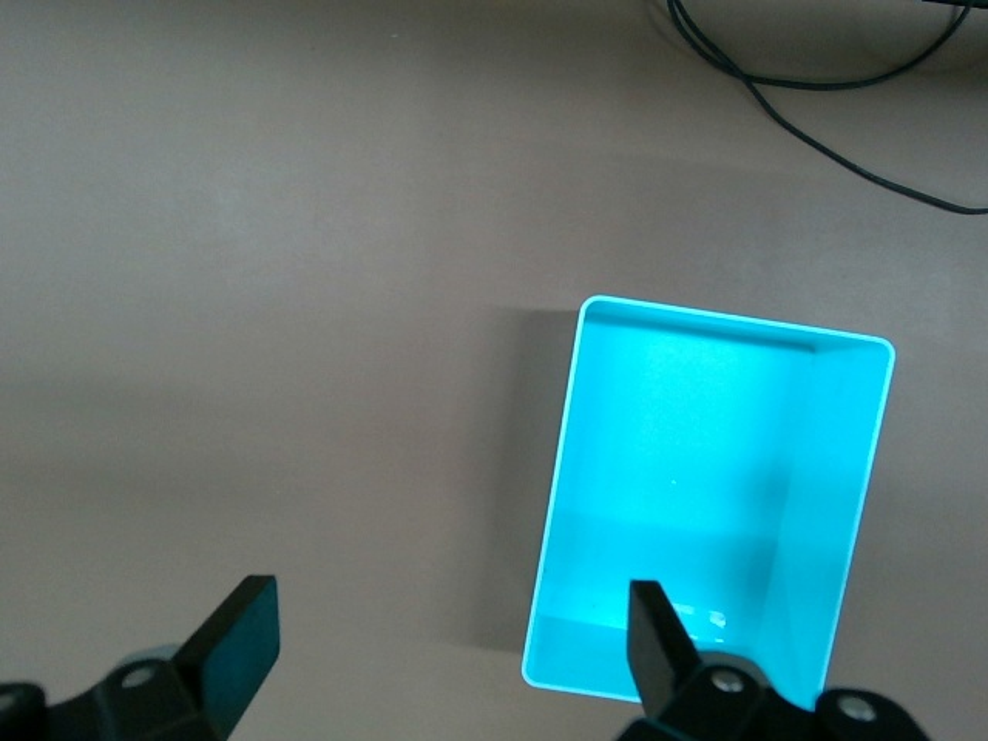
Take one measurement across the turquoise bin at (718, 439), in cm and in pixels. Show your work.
Actual span ≈ 24.7 cm
Opposite edges: (552, 486), (854, 536)
Span in the image = √((854 − 552)² + (536 − 486)²) = 306 px
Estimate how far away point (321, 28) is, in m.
0.527
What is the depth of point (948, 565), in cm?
54.9
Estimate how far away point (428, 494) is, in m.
0.562
